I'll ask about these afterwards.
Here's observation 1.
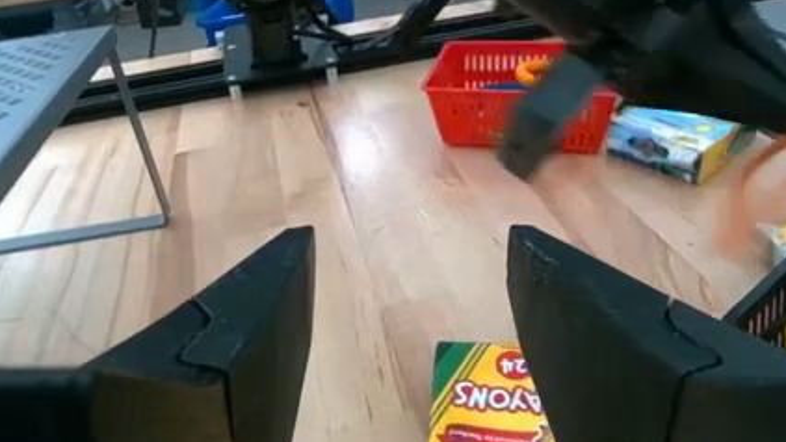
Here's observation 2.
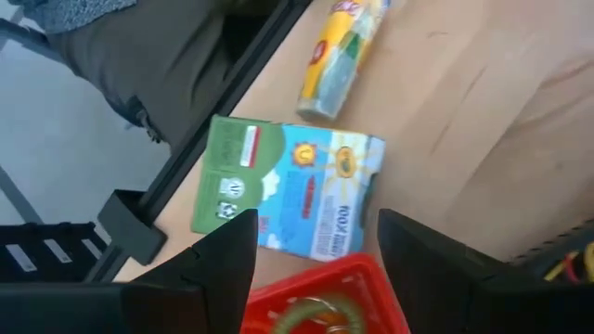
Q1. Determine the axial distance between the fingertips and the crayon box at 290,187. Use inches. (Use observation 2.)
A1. 2.5 inches.

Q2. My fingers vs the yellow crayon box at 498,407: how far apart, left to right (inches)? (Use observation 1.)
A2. Right by 2.0 inches.

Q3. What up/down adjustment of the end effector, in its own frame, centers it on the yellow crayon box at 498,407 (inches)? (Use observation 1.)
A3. Down by 5.4 inches.

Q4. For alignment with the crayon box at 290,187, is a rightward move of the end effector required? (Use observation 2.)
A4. Nope.

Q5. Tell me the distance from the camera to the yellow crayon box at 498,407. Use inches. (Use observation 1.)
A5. 10.2 inches.

